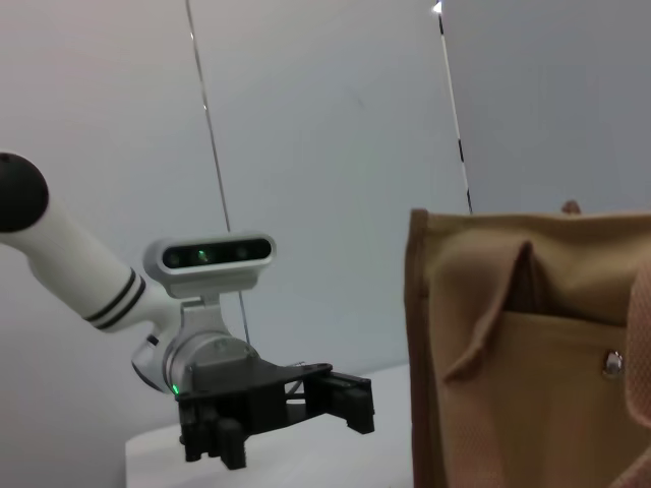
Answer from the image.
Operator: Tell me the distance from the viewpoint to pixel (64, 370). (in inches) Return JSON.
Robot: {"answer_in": 34.6}
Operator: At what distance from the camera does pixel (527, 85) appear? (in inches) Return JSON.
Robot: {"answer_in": 34.9}
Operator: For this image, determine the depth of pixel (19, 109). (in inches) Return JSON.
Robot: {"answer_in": 34.2}
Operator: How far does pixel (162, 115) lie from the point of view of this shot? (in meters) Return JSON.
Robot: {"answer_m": 0.921}
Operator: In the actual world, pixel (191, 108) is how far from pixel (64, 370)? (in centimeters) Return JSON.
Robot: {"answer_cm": 42.2}
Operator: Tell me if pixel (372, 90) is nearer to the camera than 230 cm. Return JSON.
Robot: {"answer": true}
